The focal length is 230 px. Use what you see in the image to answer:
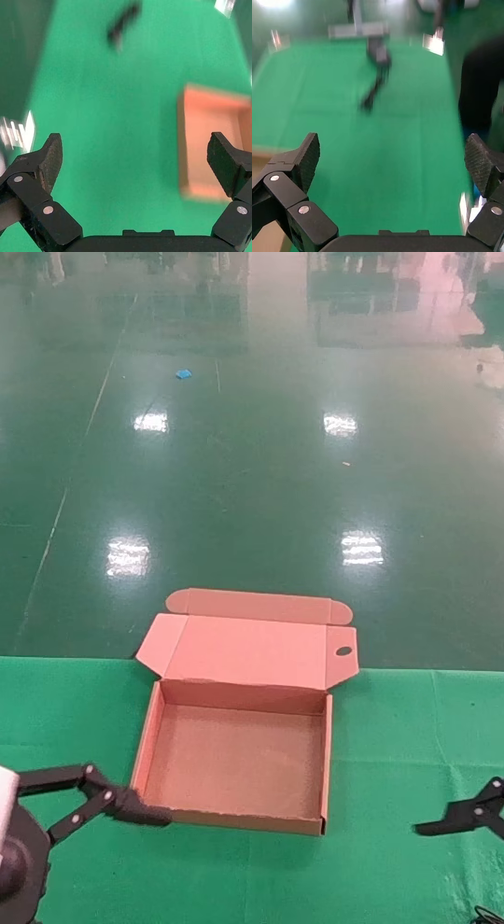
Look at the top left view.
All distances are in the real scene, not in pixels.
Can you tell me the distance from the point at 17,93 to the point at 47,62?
0.10m

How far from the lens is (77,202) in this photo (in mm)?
397

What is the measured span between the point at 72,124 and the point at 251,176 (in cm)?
38.4

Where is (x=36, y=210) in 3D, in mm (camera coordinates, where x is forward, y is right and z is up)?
(79, -31, -30)

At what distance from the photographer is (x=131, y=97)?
50.8 cm

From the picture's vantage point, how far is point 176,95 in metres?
0.54

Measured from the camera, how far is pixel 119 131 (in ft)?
1.53

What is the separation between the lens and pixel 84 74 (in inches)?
20.00

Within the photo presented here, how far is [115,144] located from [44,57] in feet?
0.83

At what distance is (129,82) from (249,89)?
318mm

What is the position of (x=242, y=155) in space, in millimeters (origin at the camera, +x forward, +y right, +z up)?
(119, 60, -15)

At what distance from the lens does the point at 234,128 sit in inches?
20.91

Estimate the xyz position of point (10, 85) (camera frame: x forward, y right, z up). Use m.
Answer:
(0.457, -0.233, 0.082)

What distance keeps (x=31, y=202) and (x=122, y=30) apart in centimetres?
57.3

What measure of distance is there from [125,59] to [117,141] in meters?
0.21

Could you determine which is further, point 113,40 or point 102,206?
point 113,40

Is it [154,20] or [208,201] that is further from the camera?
[154,20]

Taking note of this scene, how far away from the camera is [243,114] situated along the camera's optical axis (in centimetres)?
53.5

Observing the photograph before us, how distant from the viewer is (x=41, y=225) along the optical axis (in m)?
0.07

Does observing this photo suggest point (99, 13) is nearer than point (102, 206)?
No

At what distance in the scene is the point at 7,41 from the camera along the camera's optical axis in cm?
49.8
